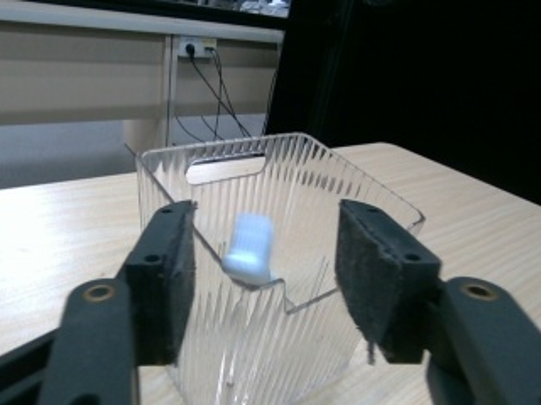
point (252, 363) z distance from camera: 141 mm
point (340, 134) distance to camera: 1449 mm
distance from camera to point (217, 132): 2049 mm
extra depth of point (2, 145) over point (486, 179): 692 mm
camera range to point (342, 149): 585 mm
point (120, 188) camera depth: 364 mm
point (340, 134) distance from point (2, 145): 1702 mm
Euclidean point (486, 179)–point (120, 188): 1060 mm
